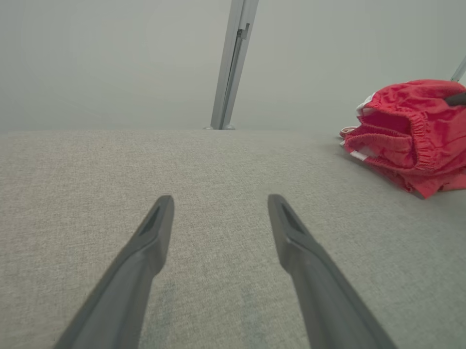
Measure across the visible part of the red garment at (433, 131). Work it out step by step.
True size ~ 14.3 cm
Edge pixels: (398, 185), (463, 87)
Apparent size = sqrt((463 - 398)**2 + (185 - 87)**2) = 118 px
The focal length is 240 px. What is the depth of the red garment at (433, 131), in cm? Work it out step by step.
Depth = focal length * true size / apparent size = 240 * 14.3 / 118 = 29.1 cm
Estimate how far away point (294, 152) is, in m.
0.34
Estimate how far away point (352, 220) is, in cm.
22.6
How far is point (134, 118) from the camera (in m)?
0.59
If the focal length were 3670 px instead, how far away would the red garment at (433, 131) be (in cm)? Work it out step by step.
Depth = focal length * true size / apparent size = 3670 * 14.3 / 118 = 444.8 cm
